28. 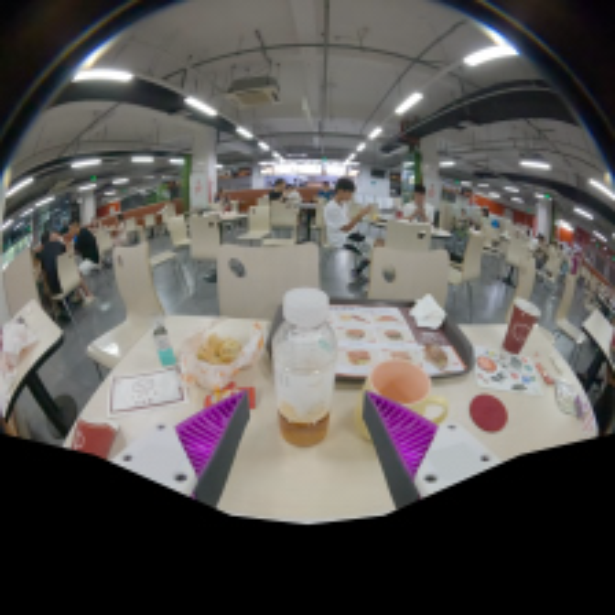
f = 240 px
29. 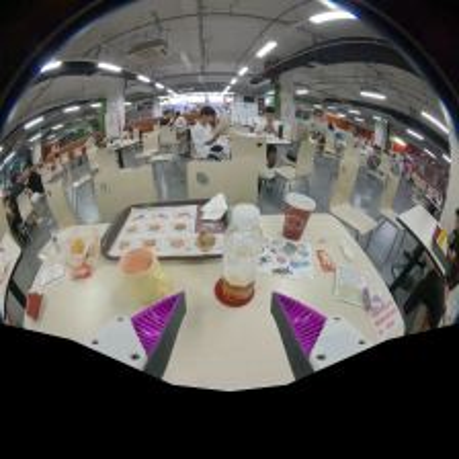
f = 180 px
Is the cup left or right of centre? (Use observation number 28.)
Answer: right
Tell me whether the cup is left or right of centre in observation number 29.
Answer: left
